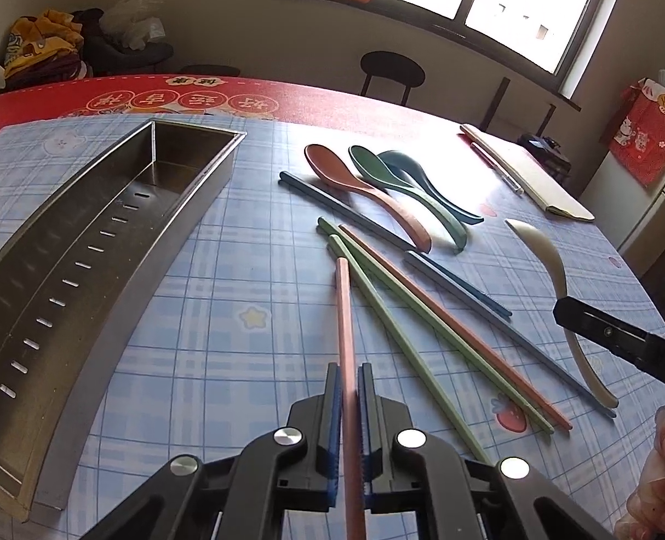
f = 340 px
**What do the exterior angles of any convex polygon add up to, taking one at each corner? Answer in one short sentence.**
They always add up to 360 degrees.

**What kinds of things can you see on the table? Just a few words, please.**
Chopsticks, spoons, a metal tray, a notebook

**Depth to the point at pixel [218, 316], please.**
17.8 centimeters

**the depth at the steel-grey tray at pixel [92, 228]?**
19.6 centimeters

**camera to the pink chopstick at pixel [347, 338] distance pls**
14.2 centimeters

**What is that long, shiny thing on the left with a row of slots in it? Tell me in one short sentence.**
It is a metal tray with slots along its bottom.

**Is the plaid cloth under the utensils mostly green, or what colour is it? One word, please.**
Blue

